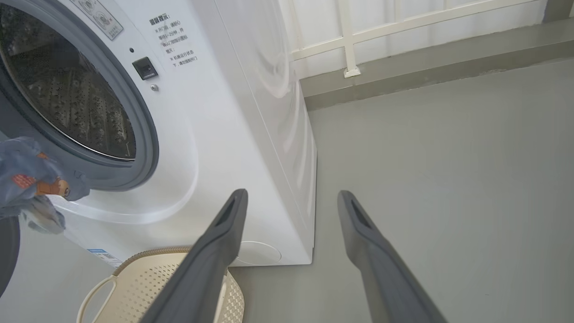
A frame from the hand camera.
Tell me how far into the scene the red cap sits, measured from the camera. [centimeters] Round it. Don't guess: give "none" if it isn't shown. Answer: none
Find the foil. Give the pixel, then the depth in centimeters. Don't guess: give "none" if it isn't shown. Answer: none
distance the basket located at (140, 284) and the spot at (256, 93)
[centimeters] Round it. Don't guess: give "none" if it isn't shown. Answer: approx. 50 cm
